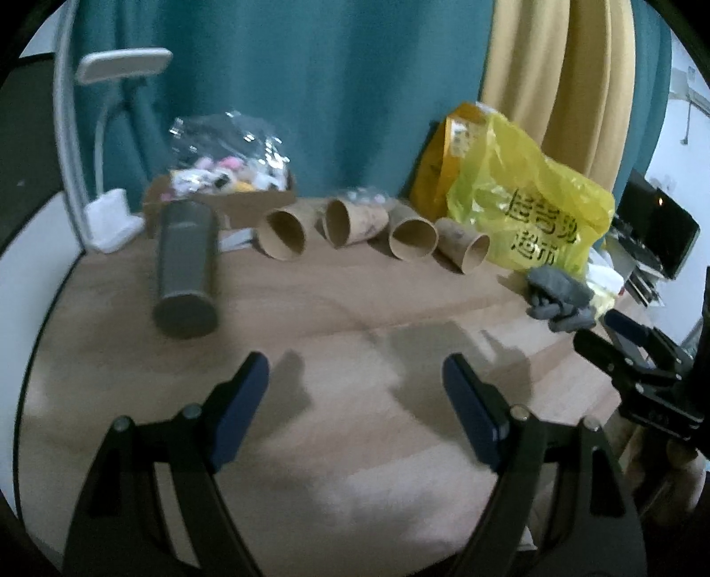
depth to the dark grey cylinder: 22.0 centimeters
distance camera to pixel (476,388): 8.5 centimeters
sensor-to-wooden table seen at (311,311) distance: 29.9 centimeters
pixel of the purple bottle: No purple bottle in view
